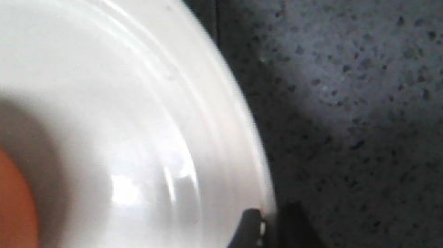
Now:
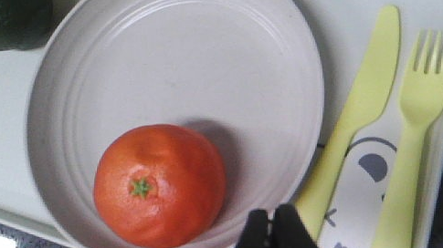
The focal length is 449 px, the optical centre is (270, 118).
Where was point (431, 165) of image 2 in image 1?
out of view
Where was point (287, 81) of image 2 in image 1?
out of view
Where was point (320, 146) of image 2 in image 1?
out of view
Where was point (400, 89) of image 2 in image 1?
out of view
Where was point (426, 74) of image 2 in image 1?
out of view
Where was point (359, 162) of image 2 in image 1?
out of view
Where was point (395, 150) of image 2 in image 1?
out of view
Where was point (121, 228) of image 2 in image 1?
out of view
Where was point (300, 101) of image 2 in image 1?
out of view
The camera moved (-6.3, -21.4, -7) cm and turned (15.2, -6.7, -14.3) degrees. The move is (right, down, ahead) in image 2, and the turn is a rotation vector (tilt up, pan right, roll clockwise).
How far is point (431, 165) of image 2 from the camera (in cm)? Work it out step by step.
Match in image 1: out of view, so can't triangulate
Depth ≈ 24.6 cm
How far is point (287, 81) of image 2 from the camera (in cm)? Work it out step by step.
Match in image 1: out of view, so can't triangulate
Depth ≈ 28.6 cm
